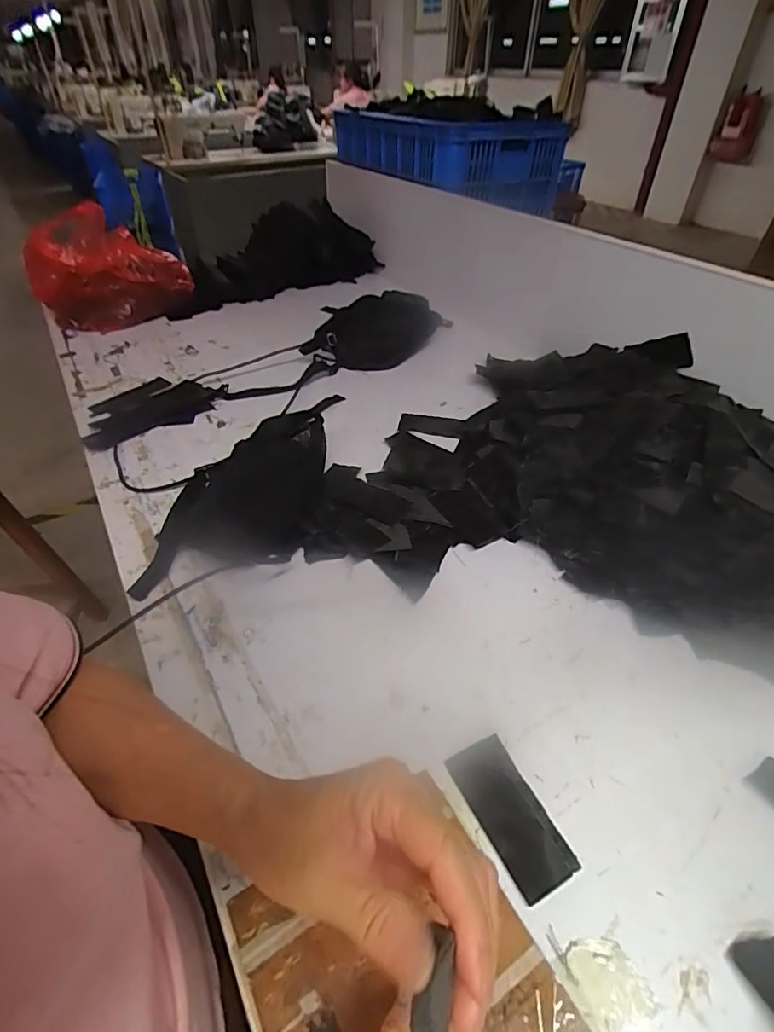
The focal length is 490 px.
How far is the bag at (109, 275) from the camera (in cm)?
114.5
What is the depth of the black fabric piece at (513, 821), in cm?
40.4
